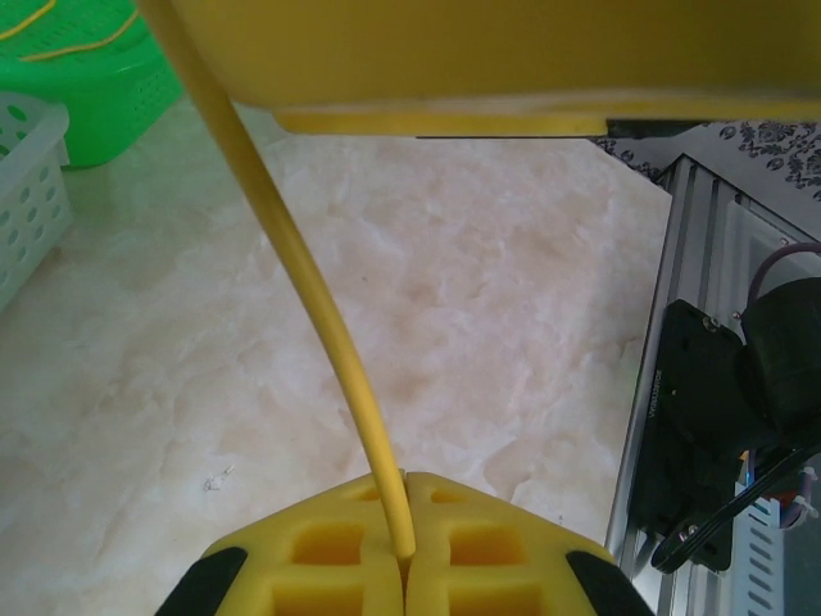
Depth-wise, along the approach, the white perforated basket near <35, 212> lies in front of the fingers by 7 inches.
Lining up the fingers on the white perforated basket near <35, 212> means moving them 7 inches left and 0 inches up.
Right now, the green basket near <118, 86> is 9 inches from the gripper tips.
